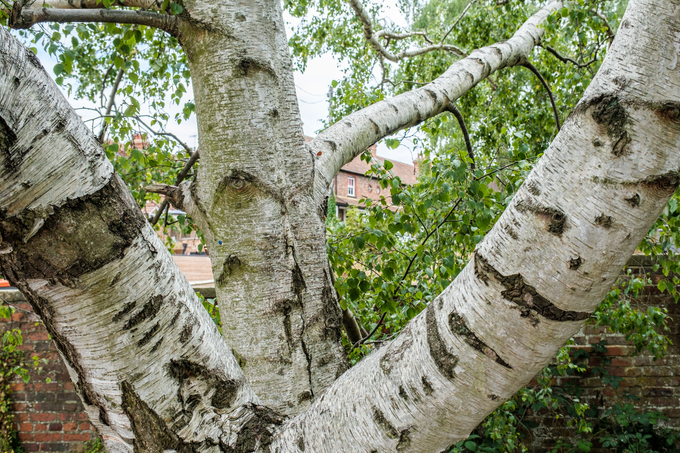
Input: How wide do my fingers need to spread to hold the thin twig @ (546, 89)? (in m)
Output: 0.013 meters
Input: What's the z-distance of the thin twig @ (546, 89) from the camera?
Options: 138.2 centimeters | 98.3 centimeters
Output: 138.2 centimeters
